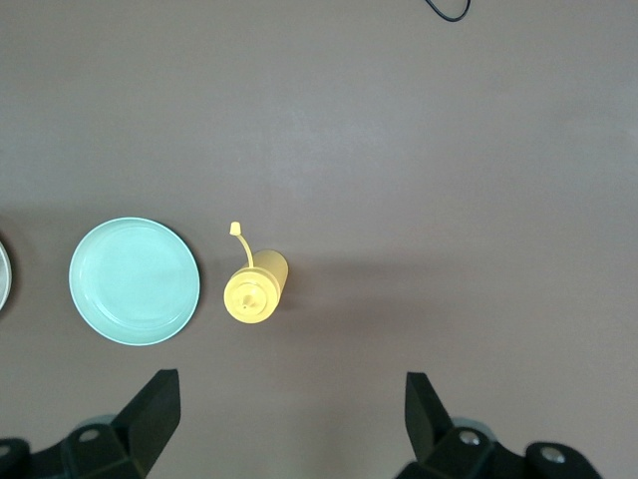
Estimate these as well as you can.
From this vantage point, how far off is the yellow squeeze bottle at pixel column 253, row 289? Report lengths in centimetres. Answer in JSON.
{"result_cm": 43}
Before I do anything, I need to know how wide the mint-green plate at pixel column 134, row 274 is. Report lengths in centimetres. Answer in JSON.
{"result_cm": 19}
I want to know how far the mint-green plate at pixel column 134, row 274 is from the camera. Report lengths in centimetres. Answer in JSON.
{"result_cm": 59}
